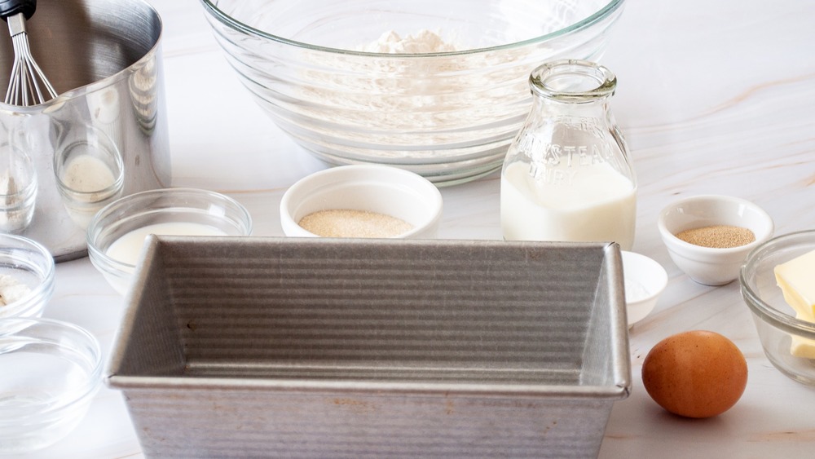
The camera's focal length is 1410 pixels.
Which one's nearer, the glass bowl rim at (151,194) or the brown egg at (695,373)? the brown egg
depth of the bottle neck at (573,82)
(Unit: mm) ~792 mm
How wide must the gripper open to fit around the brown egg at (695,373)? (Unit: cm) ~4.3 cm
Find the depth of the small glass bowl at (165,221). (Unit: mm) ~851 mm
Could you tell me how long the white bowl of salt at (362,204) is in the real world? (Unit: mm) ~95 mm
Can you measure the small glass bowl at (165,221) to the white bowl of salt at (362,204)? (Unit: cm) ~11.9 cm
